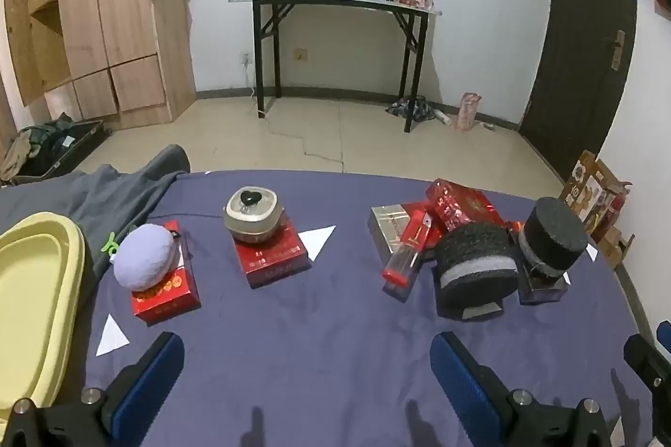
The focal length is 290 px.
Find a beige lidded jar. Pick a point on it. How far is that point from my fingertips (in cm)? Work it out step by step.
Where the fingertips would meet: at (303, 326), depth ≈ 13.1 cm
Beige lidded jar: at (255, 215), depth ≈ 21.6 cm
Forward = object depth - fingertip depth = 21.6 - 13.1 = 8.5 cm
Right of the fingertips ≈ -3.7 cm
Down from the fingertips ≈ -6.1 cm
Distance = √(forward² + right² + down²) = √(8.5² + (-3.7)² + (-6.1)²) = 11.1 cm
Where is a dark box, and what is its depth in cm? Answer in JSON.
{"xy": [541, 287], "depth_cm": 20.8}
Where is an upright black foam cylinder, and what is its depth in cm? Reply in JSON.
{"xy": [551, 235], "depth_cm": 18.5}
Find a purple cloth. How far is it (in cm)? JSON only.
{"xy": [333, 356], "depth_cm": 20.3}
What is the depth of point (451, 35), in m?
1.252
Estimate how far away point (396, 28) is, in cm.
131.1
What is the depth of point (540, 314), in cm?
21.6
